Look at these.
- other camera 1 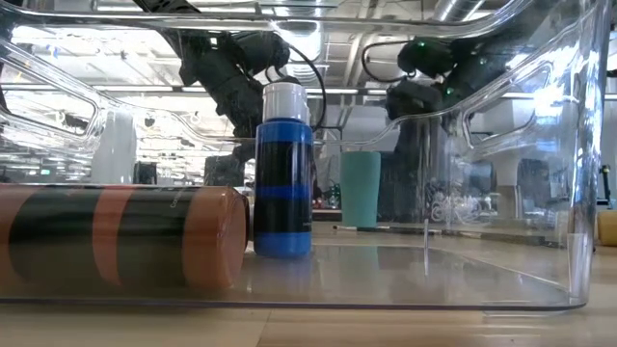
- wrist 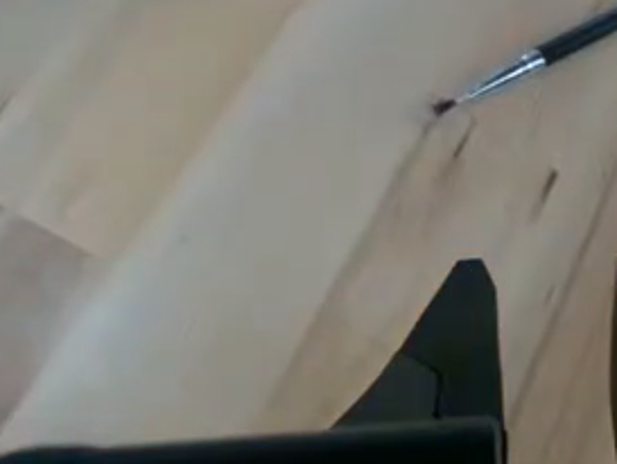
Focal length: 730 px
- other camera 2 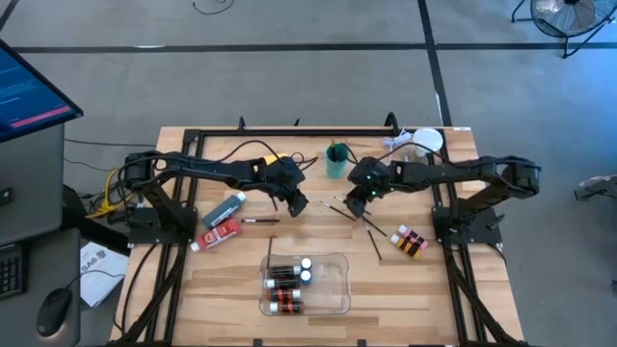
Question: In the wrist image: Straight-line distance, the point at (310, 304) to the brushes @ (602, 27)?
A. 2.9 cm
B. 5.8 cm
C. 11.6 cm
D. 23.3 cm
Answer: C

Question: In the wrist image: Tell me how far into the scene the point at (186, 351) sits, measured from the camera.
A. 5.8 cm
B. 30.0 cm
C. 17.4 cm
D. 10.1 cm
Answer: C

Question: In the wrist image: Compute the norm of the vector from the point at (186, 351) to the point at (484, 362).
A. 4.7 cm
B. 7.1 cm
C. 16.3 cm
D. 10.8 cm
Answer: D

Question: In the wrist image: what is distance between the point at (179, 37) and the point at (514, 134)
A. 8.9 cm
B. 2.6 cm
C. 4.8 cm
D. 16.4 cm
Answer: A

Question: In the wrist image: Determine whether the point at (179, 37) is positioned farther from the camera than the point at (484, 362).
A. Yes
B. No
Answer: A

